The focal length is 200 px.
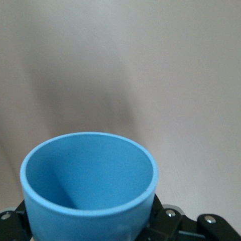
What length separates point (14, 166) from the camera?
257 millimetres

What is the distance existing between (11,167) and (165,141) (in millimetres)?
210

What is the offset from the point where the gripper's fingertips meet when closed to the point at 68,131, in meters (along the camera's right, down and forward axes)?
(-0.047, -0.045, 0.092)

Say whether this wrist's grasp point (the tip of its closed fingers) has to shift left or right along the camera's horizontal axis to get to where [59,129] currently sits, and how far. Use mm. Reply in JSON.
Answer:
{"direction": "left", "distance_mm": 59}

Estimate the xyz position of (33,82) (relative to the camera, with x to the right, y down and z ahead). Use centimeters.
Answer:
(-11.9, -5.1, 25.8)

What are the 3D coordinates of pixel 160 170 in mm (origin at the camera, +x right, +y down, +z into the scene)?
(50, 62, 246)

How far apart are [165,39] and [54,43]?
0.14 meters

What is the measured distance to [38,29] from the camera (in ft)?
0.83

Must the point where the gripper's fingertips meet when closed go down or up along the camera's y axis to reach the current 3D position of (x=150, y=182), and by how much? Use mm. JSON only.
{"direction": "up", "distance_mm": 28}

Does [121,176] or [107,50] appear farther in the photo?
[107,50]

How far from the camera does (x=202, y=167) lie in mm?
245

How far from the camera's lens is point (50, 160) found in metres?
0.13

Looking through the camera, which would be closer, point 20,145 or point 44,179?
point 44,179

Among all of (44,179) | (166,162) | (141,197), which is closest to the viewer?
(141,197)

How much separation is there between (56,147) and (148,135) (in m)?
0.14

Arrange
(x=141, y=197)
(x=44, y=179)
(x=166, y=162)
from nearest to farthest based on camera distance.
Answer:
(x=141, y=197) < (x=44, y=179) < (x=166, y=162)

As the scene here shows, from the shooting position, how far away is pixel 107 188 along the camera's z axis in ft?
0.48

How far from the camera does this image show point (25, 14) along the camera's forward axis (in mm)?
254

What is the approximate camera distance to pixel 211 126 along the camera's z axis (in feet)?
0.81

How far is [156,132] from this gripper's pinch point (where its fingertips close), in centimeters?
12.0

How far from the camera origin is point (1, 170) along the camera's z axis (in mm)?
258

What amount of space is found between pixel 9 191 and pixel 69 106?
145 mm

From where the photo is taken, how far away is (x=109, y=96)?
9.98 inches

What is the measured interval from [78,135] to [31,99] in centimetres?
15.5

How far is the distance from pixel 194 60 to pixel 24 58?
0.23 meters

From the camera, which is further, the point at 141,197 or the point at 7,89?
the point at 7,89

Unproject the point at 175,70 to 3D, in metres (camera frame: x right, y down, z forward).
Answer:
(0.068, -0.064, 0.251)
